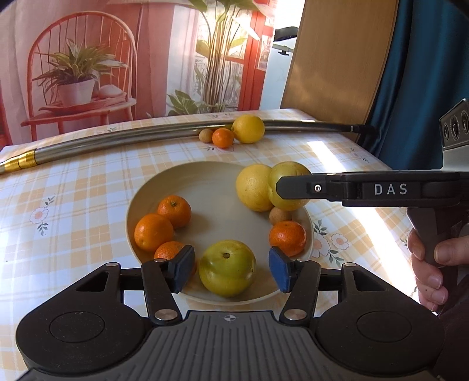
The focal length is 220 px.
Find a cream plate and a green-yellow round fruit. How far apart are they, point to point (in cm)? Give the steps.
Cream plate: pixel (220, 217), depth: about 25.2 cm
Green-yellow round fruit: pixel (251, 180), depth: about 23.7 cm
Offset across the image: about 5.4 cm
Depth offset = 25.2 - 23.7 = 1.5 cm
Total distance = sqrt(offset across the image^2 + depth offset^2) = sqrt(5.4^2 + 1.5^2) = 5.6 cm
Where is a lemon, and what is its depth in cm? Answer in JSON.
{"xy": [248, 127], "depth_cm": 38.0}
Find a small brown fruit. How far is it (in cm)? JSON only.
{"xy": [205, 134], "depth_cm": 38.0}
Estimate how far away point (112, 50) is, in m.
0.51
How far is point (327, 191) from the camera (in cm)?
13.9
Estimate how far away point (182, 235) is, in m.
0.22
